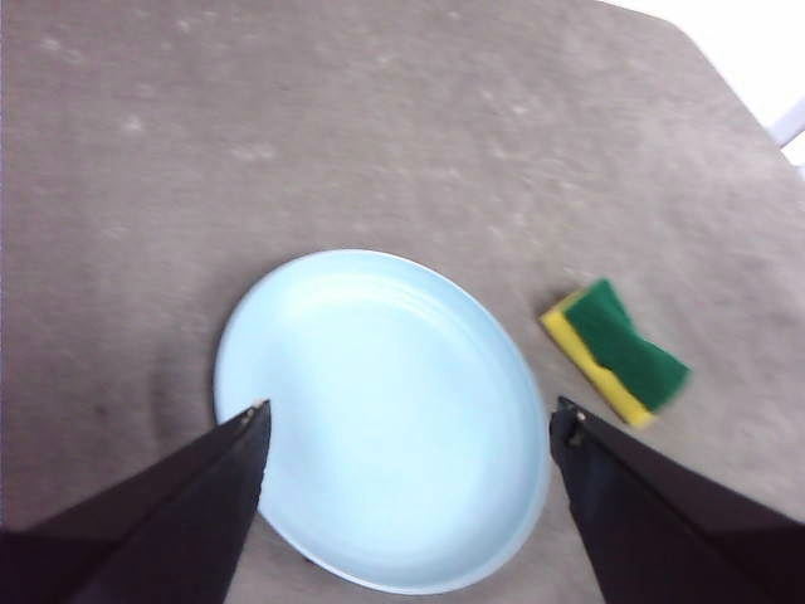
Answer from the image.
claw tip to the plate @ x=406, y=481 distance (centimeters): 21.9
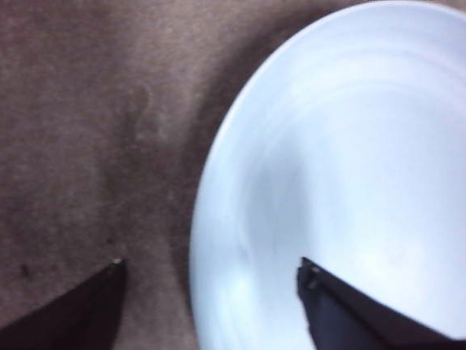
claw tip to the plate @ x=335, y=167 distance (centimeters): 7.9
